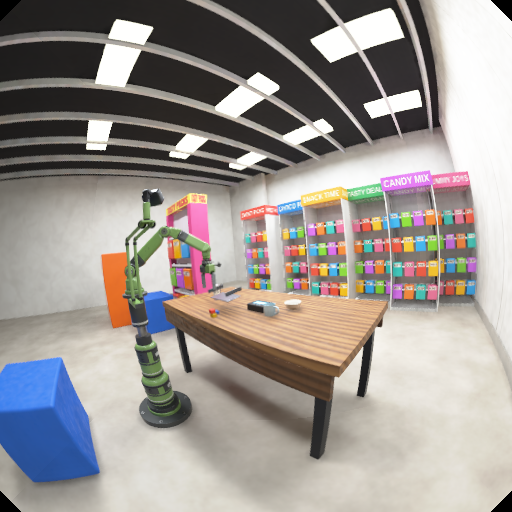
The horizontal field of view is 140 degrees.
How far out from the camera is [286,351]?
2.474 feet

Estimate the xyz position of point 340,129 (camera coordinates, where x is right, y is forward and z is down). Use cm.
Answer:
(185.6, 375.9, -277.9)

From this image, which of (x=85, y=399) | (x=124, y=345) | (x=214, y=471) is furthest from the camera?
(x=124, y=345)

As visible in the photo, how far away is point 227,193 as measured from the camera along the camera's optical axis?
7.71 meters

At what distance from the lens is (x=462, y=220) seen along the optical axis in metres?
2.06

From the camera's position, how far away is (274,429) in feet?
3.32

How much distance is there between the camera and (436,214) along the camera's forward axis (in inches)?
85.47

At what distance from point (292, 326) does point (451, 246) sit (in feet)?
10.36

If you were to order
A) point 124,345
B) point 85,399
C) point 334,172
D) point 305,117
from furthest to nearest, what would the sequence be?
point 334,172
point 305,117
point 124,345
point 85,399

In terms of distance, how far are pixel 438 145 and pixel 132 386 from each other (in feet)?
21.56

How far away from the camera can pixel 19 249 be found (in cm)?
284.1

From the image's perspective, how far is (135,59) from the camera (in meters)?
1.38

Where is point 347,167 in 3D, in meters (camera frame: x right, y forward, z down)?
(2.372, 4.741, -2.294)

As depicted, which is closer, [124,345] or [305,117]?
[124,345]

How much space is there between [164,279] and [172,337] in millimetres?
3658

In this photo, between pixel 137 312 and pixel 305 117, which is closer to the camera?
pixel 137 312

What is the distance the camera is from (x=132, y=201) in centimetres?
524.2

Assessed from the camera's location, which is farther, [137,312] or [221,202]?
[221,202]

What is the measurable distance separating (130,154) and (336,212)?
4.76 meters

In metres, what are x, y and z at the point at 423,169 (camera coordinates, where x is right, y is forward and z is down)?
(3.761, 3.355, -1.942)

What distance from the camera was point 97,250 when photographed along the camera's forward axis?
14.846 ft

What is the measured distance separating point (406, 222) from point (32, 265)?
316.02 inches

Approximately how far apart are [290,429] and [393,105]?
463.4cm
